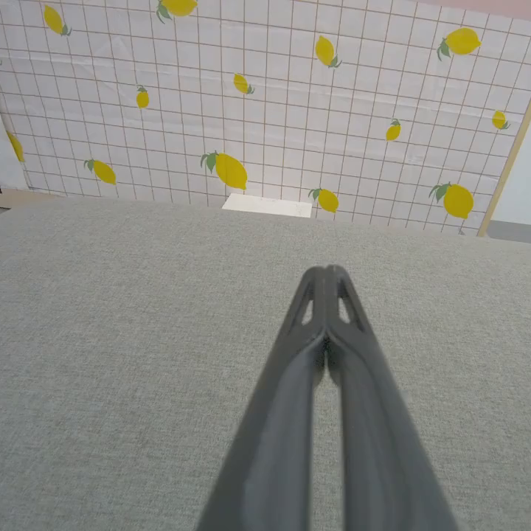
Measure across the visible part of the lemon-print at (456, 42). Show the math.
Actual size ~ 8.3 cm
Opposite edges: (438, 49), (477, 36)
Size in pixels = sqrt((477 - 438)**2 + (49 - 36)**2) = 41 px
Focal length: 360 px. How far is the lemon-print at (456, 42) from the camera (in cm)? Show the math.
Depth = focal length * actual size / size in pixels = 360 * 8.3 / 41 = 72.9 cm
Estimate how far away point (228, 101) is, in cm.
84.1
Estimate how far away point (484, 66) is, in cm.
76.7
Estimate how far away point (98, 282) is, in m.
0.301
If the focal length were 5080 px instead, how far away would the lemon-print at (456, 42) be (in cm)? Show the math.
Depth = focal length * actual size / size in pixels = 5080 * 8.3 / 41 = 1028.4 cm
